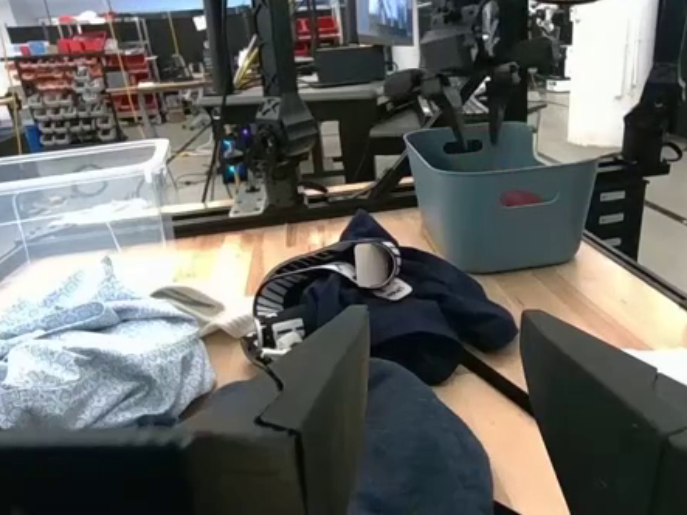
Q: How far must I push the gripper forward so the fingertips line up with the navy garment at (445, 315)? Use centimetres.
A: 30.7 cm
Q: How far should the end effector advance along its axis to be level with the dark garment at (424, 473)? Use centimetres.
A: 15.1 cm
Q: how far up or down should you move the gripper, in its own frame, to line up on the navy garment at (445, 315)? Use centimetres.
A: down 16.3 cm
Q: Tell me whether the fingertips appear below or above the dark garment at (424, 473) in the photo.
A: above
